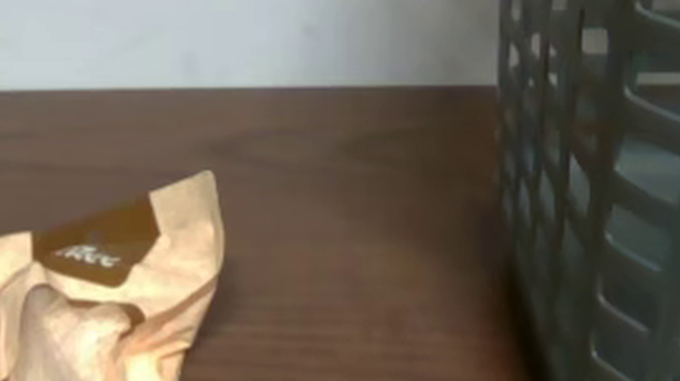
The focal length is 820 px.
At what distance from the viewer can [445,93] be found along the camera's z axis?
24.31 inches

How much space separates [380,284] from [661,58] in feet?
0.75

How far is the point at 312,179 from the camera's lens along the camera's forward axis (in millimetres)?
501

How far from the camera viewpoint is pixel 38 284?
0.32 metres

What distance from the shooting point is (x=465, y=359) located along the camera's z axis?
365 millimetres

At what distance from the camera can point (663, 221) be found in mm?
221

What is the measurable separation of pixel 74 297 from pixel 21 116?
11.18 inches

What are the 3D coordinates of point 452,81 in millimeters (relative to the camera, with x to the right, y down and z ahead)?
(83, -82, 630)

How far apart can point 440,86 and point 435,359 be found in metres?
0.31

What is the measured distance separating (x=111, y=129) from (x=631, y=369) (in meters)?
0.39

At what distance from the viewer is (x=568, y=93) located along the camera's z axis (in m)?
0.27

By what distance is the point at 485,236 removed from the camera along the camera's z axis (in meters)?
0.45

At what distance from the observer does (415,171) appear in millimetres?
515

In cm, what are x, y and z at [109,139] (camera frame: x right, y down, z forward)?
(-15.6, -3.4, 53.8)

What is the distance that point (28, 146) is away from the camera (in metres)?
0.52

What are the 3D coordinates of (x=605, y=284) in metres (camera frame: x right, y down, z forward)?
(0.081, 0.029, 0.259)

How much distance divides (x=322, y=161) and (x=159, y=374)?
0.22 m
